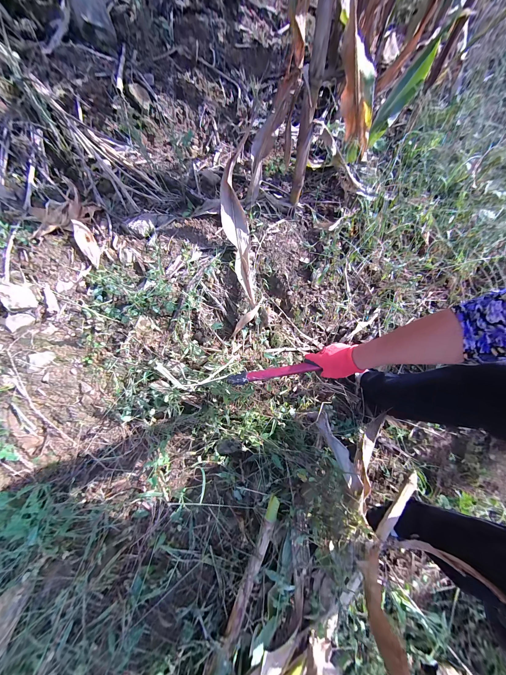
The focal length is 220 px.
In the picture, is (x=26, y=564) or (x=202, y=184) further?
(x=202, y=184)

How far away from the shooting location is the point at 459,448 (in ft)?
2.590

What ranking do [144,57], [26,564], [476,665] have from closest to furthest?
[26,564]
[476,665]
[144,57]

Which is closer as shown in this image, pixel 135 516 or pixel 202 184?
pixel 135 516

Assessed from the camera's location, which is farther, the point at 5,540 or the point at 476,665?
the point at 476,665

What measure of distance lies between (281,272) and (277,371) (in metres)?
0.462

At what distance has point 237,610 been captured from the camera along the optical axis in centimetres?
59.8

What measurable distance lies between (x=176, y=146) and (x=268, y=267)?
70.1 cm

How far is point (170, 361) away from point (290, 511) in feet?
1.902

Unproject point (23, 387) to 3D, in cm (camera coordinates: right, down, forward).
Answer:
(-66.9, 14.4, 64.2)

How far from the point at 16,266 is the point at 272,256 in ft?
3.011

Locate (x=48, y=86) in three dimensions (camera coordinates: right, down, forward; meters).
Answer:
(-0.754, -0.924, 0.810)

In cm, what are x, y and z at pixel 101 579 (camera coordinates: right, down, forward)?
(-41.8, 66.7, 60.7)

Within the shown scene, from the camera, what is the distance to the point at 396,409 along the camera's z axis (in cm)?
74.0

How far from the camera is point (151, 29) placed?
1003 millimetres

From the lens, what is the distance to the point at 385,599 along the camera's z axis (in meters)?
0.728

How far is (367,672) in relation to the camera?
74.2 cm

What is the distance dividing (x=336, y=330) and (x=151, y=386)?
0.754 meters

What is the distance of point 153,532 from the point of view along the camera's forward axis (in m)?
0.670

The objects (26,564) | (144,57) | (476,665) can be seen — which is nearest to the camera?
(26,564)

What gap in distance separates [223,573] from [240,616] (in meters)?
0.116

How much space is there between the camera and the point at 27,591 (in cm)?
59.3

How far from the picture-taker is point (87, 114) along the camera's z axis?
2.813 feet
